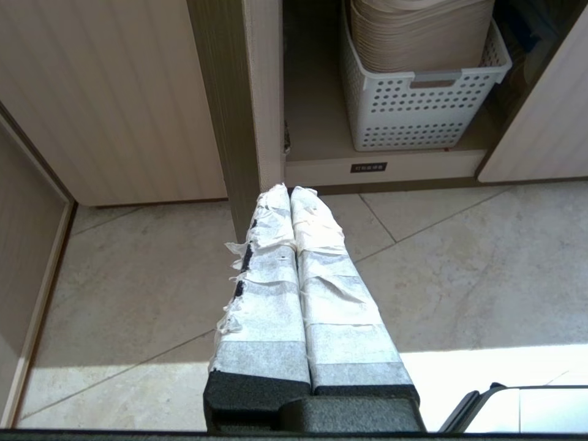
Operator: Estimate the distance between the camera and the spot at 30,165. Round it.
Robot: 71 centimeters.
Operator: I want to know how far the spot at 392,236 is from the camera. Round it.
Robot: 84 centimeters.
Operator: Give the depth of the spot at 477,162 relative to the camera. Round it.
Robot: 83 centimeters.
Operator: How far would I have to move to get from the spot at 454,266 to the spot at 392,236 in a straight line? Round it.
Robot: 13 centimeters.
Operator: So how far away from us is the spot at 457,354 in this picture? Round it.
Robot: 70 centimeters.
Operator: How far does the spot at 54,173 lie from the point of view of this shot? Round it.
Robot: 75 centimeters.
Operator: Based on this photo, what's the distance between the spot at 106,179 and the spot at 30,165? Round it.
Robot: 14 centimeters.
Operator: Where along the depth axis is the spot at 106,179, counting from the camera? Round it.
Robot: 77 centimeters.
